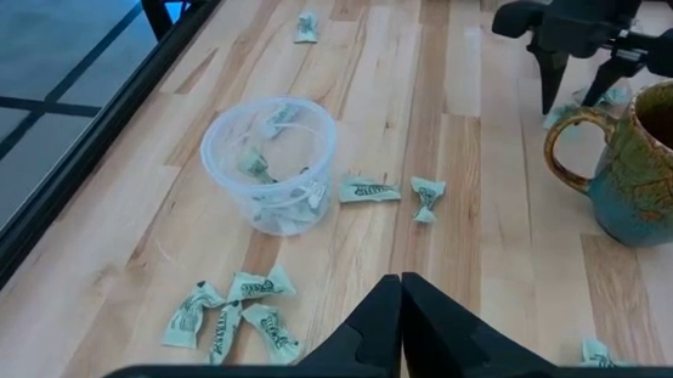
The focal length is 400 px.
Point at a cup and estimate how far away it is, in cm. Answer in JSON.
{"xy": [270, 139], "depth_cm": 35.9}
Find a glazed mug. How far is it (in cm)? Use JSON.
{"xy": [672, 182], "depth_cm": 26.2}
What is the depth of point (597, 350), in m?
0.28
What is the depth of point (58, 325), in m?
0.31
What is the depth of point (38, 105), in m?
1.82
